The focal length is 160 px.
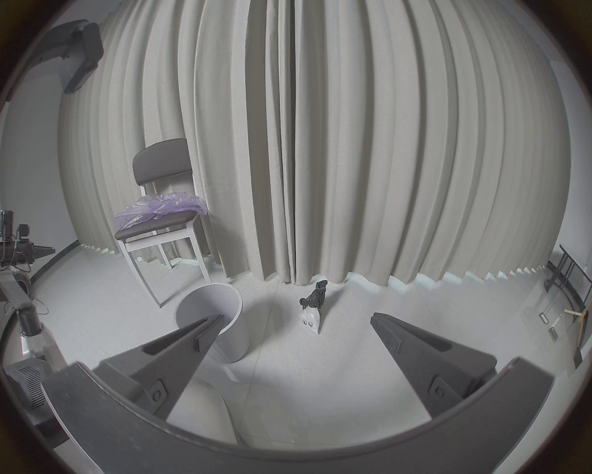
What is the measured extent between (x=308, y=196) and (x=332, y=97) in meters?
0.41

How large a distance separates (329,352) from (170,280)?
0.98 m

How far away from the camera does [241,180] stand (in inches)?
26.44

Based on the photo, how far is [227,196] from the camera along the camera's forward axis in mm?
701

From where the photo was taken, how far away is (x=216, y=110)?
513 mm

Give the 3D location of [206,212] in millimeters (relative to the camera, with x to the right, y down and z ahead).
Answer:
(-409, -114, 664)

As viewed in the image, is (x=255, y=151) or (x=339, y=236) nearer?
(x=255, y=151)

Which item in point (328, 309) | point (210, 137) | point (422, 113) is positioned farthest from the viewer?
point (328, 309)

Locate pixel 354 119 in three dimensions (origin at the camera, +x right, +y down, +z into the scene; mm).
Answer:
(207, -416, 470)

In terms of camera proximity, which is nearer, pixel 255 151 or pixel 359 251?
pixel 255 151

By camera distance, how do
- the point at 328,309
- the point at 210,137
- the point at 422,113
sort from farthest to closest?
the point at 328,309 → the point at 210,137 → the point at 422,113

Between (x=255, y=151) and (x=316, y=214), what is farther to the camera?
(x=316, y=214)

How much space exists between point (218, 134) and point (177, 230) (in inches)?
17.09

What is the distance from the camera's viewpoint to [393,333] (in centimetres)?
6.9

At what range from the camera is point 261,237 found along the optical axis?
0.74 metres

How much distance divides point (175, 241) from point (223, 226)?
54.3cm

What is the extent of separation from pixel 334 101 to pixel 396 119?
0.24 meters

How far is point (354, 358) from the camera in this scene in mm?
486

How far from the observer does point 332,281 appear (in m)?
0.84

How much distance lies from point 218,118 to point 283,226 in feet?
1.79

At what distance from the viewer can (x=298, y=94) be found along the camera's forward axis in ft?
1.39

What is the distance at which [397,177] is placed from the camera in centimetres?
53.7

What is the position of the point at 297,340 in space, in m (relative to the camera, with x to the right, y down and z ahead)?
(0.005, 0.408, 0.567)
